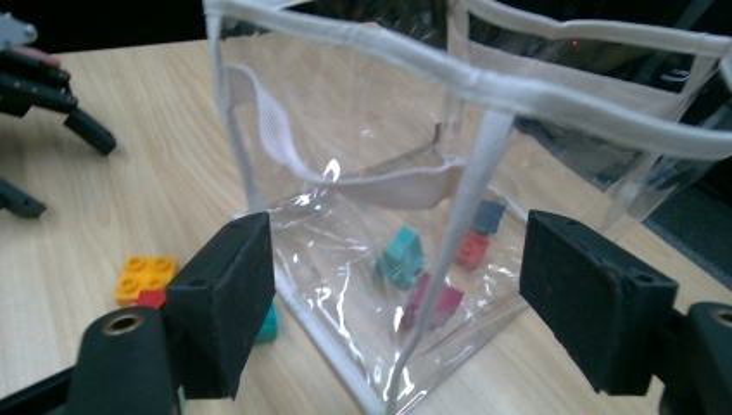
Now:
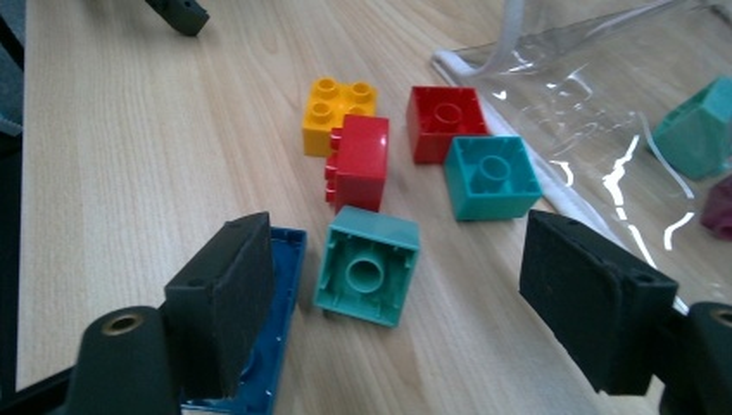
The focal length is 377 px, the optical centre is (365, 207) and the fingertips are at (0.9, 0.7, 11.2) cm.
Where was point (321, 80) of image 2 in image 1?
[131, 259]
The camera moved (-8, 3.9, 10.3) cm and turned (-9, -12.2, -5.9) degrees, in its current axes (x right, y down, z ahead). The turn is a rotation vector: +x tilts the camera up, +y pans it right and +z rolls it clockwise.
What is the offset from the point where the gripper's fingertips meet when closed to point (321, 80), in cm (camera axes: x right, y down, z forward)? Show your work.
Match in image 1: (131, 259)
Lens distortion: small
Without the rotation = (131, 259) rotated by (9, 12.2, 5.9) degrees = (231, 179)
Disparity in y = 179 - 80 = 99 px
Pixels from centre = 179 - 207 = -28 px
Depth = (focal length · move down - pixels from centre · move ahead) / disparity = (377 · 3.9 - (-28) · 10.3) / 99 = (1470.3 - (-288.4)) / 99 = 1758.7 / 99 = 17.8 cm
Right of the camera = (x - centre x) · depth / focal length = (321 - 365) · 17.8 / 377 = -2.1 cm
Down from the camera = (y - centre y) · depth / focal length = (80 - 207) · 17.8 / 377 = -6.0 cm
Offset = (right, down, depth) - fingertips = (-2.1, -6.0, 17.8) - (0.9, 0.7, 11.2) = (-3.0, -6.7, 6.6) cm
Would closing now pinch that exact spot? no
